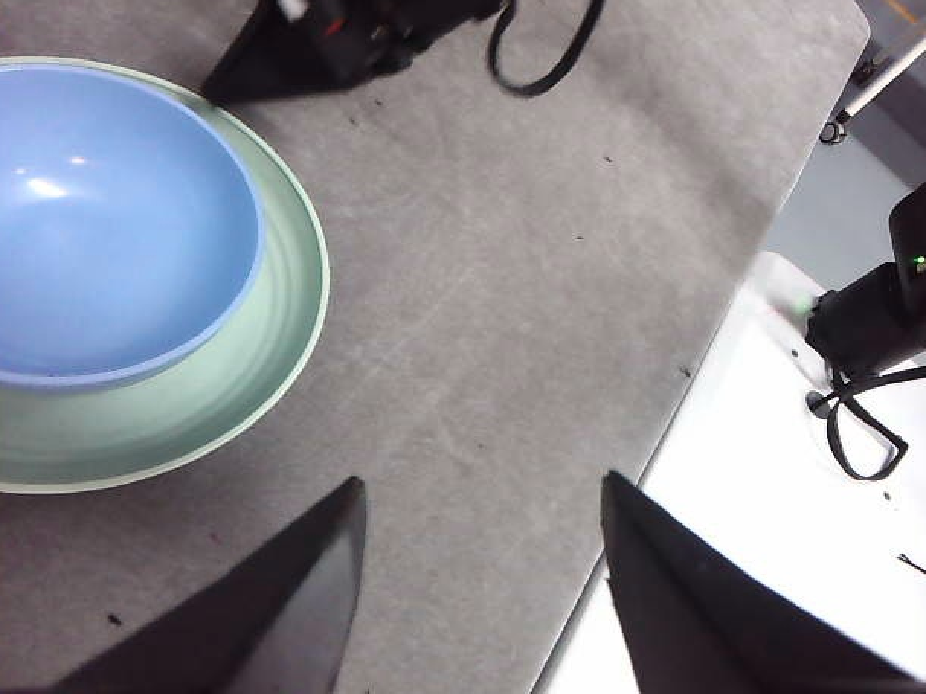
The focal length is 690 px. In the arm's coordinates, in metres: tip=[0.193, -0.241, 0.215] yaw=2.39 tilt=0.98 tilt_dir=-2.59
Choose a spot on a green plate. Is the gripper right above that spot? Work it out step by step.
Green plate: pixel (55, 443)
Spot straight below the gripper: (317, 651)
Error right in the picture ≈ -0.108 m
Error up in the picture ≈ 0.064 m
Picture right, in the arm's axes = (cos(yaw), sin(yaw)) = (cos(2.39), sin(2.39)) = (-0.731, 0.683)
Picture up, in the arm's axes = (-sin(yaw), cos(yaw)) = (-0.683, -0.731)
Move = error right * picture right + error up * picture up = -0.108 * (-0.731, 0.683) + 0.064 * (-0.683, -0.731) = (0.035, -0.121) m
New position = tip + move = (0.193, -0.241) + (0.035, -0.121) = (0.228, -0.362) m
Length of the move = sqrt(0.035^2 + (-0.121)^2) = 0.126 m
Lined up (within 0.02 m)? 0.126 >= 0.02, so no
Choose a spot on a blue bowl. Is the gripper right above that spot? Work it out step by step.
Blue bowl: pixel (127, 232)
Spot straight below the gripper: (317, 651)
Error right in the picture ≈ -0.106 m
Error up in the picture ≈ 0.156 m
Picture right, in the arm's axes = (cos(yaw), sin(yaw)) = (cos(2.39), sin(2.39)) = (-0.731, 0.683)
Picture up, in the arm's axes = (-sin(yaw), cos(yaw)) = (-0.683, -0.731)
Move = error right * picture right + error up * picture up = -0.106 * (-0.731, 0.683) + 0.156 * (-0.683, -0.731) = (-0.029, -0.186) m
New position = tip + move = (0.193, -0.241) + (-0.029, -0.186) = (0.164, -0.427) m
Length of the move = sqrt((-0.029)^2 + (-0.186)^2) = 0.188 m
Lined up (within 0.02 m)? 0.188 >= 0.02, so no
